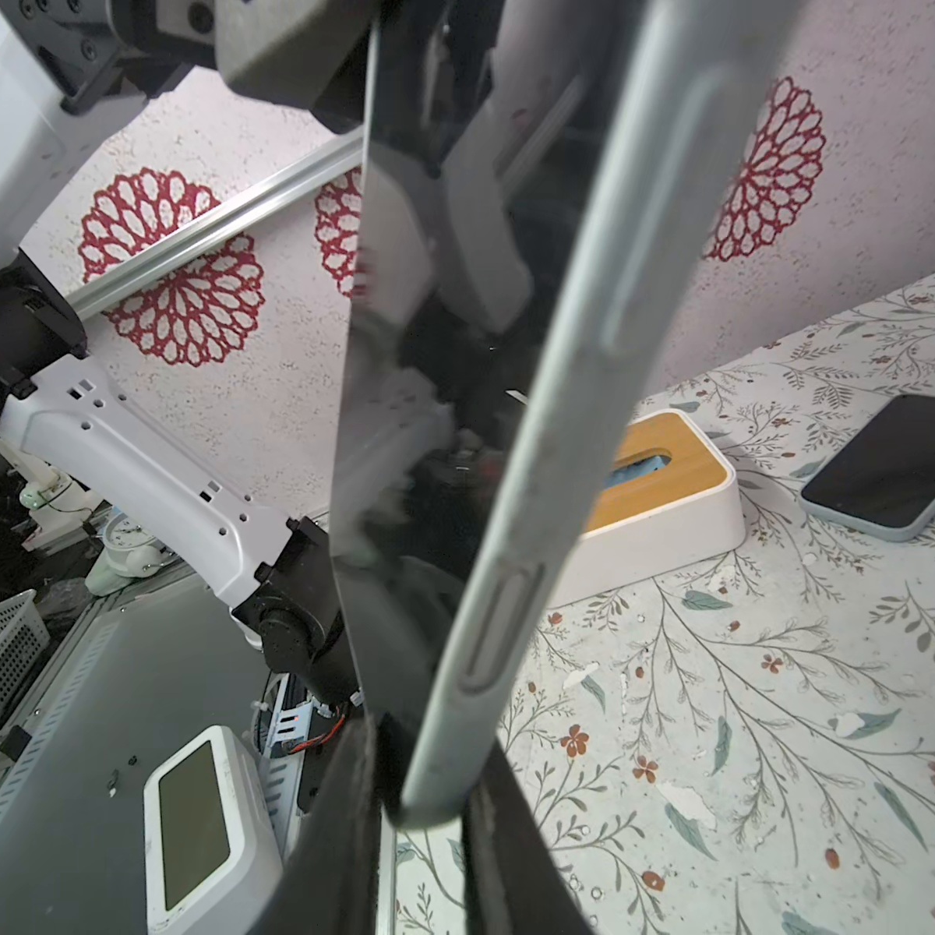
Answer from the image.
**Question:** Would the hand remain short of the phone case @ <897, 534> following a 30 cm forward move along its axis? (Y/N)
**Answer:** N

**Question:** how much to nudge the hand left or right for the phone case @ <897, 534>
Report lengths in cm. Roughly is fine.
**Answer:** right 33

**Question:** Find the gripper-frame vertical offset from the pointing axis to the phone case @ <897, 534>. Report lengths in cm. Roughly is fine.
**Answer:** down 12

